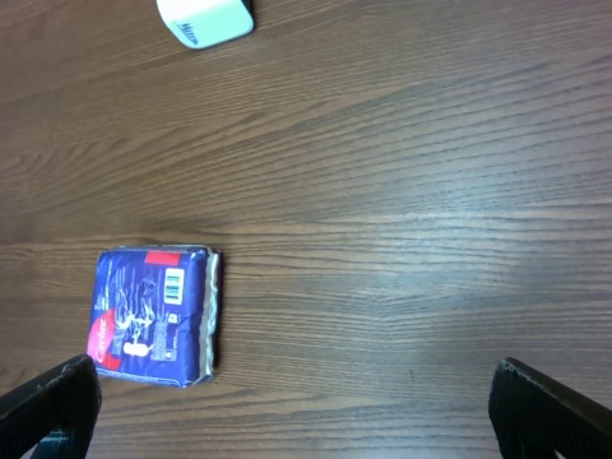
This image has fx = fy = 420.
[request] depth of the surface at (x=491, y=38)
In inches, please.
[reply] 14.7 in
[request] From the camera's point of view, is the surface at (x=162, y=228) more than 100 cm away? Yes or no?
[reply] no
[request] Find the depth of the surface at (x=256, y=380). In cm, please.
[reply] 41.0 cm
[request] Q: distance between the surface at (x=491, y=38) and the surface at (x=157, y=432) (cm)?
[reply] 51.4 cm
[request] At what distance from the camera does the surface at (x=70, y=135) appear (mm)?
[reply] 531 mm
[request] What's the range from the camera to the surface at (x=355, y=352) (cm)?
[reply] 38.2 cm
